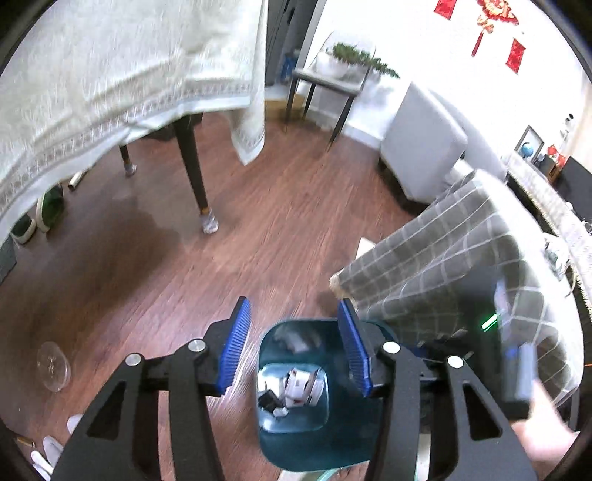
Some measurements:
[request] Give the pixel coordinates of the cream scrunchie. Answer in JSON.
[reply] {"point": null}
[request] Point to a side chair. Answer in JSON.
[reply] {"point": [326, 85]}
